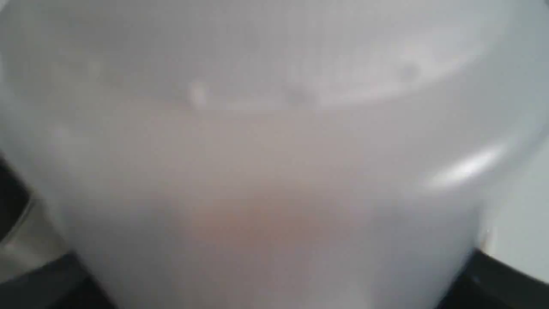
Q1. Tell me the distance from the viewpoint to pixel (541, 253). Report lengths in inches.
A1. 11.6 inches

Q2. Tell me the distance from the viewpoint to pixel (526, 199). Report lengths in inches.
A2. 12.7 inches

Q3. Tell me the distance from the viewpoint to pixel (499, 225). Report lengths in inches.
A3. 12.0 inches

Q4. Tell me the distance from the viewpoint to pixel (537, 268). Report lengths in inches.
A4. 11.2 inches

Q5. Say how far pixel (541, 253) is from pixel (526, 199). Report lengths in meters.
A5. 0.048 meters

